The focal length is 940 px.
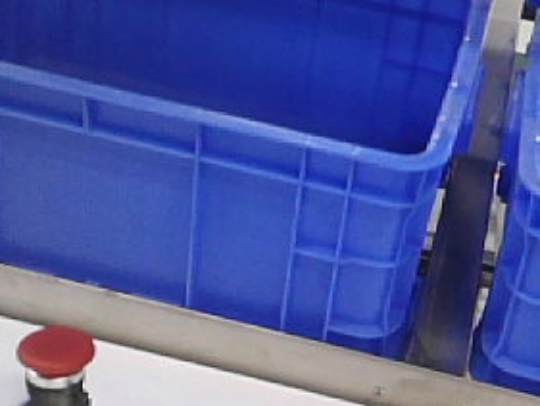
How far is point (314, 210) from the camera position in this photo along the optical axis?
0.560m

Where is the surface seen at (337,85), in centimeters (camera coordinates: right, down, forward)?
(6.0, -10.5, 84.2)

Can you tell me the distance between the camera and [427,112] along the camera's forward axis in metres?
0.829

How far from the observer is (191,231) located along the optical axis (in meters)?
0.593

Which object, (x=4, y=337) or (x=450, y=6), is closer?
(x=4, y=337)

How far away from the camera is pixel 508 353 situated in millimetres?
579

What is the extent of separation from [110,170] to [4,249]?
112mm

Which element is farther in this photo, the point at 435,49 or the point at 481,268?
the point at 435,49

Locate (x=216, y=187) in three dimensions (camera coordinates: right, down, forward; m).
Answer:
(-0.032, -0.009, 0.573)

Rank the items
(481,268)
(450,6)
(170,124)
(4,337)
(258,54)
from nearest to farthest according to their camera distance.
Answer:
(170,124)
(4,337)
(481,268)
(450,6)
(258,54)

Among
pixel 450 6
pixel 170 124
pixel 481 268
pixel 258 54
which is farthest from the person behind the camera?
pixel 258 54

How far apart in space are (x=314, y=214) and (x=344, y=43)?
300 millimetres

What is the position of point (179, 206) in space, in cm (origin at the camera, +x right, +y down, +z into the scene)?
(-5.5, 0.2, 58.9)

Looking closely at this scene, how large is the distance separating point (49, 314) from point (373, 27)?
1.181ft

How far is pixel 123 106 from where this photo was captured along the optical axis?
1.832ft

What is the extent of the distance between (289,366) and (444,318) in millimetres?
110

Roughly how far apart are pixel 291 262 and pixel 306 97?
0.994 feet

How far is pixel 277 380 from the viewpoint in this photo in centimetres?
62.3

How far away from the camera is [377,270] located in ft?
1.876

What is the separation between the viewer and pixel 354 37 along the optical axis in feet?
2.676

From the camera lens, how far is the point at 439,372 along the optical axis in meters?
0.588

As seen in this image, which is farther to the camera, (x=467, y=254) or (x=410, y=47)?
(x=410, y=47)

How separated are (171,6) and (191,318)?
0.340 metres
